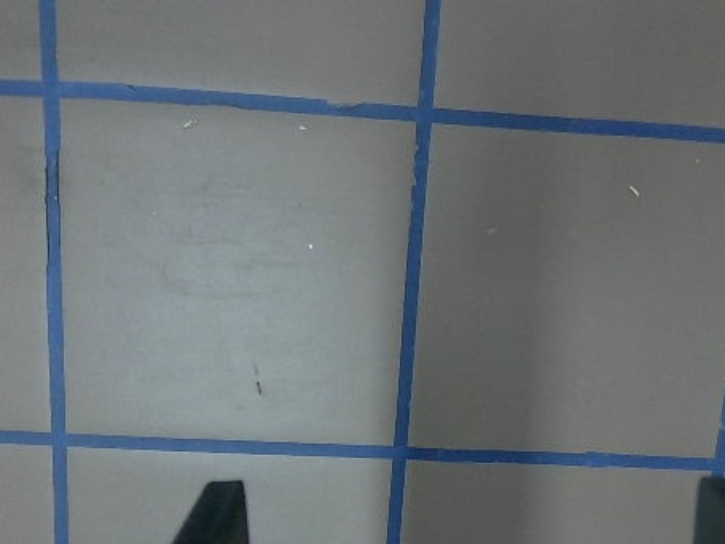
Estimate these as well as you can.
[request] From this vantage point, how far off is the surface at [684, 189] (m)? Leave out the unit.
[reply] 0.50
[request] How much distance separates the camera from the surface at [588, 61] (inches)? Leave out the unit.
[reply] 19
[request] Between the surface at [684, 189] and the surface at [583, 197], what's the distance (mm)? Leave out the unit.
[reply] 70
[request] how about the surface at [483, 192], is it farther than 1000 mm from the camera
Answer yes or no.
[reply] No
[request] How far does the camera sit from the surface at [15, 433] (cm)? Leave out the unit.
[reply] 54
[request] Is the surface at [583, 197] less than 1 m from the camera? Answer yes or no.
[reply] Yes
